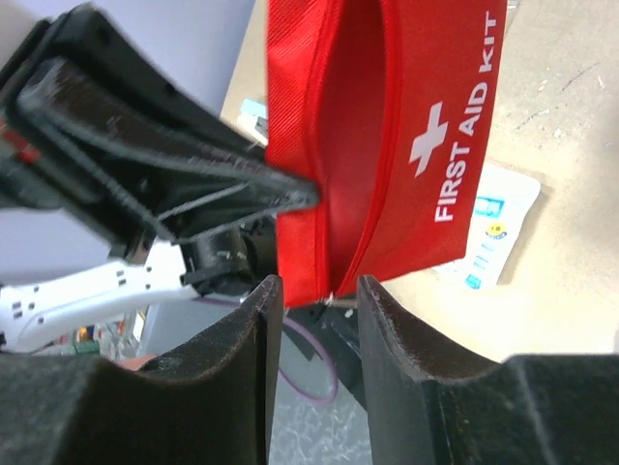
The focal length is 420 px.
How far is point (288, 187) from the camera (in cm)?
19.7
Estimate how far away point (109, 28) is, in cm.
16.8
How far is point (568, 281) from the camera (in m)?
0.338
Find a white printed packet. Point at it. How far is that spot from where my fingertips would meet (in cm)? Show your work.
Where the fingertips would meet: at (319, 282), depth ≈ 15.0 cm
White printed packet: at (508, 189), depth ≈ 35.5 cm
Forward = object depth − fingertip depth = 35.5 − 15.0 = 20.5 cm
Right of the fingertips ≈ 15.8 cm
Down from the fingertips ≈ -5.8 cm
Total distance = √(forward² + right² + down²) = √(20.5² + 15.8² + (-5.8)²) = 26.5 cm
